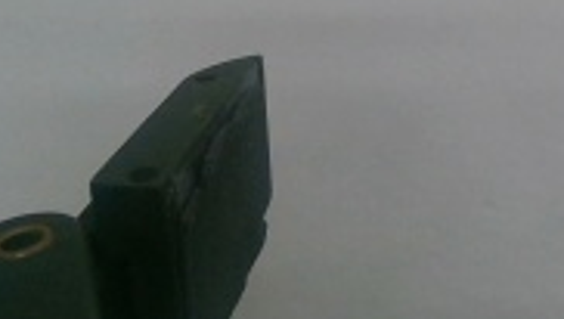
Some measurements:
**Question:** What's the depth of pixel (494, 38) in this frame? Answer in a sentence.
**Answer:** Pixel (494, 38) sits about 16.3 cm away.

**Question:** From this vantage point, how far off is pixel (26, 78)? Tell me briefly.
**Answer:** 16.3 cm.

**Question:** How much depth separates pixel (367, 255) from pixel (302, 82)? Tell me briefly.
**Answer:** 2.2 cm.

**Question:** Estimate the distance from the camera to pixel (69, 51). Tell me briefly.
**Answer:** Somewhere near 16.6 cm.

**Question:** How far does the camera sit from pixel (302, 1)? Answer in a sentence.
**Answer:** It's 17.1 cm away.

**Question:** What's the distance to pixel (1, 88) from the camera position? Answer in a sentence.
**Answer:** It's about 16.2 cm away.

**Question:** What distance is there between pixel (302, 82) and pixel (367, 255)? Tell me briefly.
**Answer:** roughly 4.5 cm

